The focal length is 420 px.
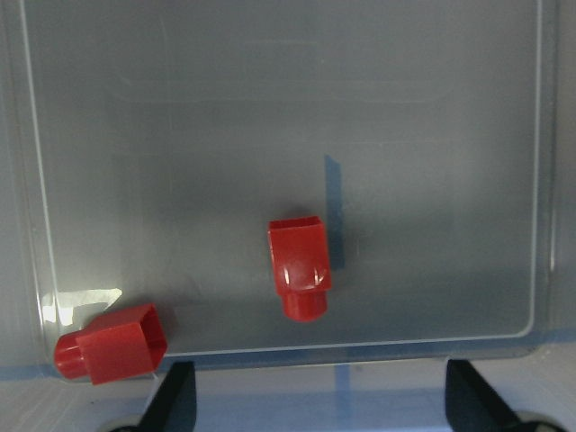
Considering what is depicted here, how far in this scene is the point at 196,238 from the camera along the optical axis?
0.861 ft

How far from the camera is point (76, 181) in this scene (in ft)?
0.837

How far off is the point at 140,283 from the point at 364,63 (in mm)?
195

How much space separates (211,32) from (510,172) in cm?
20.4

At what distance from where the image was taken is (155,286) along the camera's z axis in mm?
265

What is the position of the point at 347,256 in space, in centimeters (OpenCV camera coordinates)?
(3.6, 2.7, 26.8)

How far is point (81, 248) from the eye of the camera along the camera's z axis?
0.260m

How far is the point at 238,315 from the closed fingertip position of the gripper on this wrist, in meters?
0.119

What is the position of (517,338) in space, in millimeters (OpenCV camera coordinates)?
(152, 83, 278)

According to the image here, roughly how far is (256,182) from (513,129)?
0.165m

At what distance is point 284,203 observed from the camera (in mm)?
262

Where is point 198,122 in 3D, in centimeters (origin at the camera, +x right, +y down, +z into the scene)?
(-5.7, -5.6, 25.3)

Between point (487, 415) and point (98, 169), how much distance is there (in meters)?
0.237

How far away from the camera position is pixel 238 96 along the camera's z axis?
9.93 inches

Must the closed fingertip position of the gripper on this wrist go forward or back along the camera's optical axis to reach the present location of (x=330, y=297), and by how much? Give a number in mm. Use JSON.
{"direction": "forward", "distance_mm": 110}

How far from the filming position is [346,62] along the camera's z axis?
0.252m

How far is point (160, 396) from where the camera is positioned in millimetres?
121

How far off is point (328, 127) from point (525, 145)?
0.411 feet

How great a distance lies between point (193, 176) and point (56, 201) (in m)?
0.086

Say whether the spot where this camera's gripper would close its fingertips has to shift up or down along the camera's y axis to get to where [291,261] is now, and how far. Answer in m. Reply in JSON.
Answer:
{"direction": "up", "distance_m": 0.033}

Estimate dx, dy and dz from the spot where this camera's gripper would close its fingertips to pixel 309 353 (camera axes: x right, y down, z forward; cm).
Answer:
(0.0, 3.2, 11.4)

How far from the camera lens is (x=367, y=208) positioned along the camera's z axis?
0.264 m
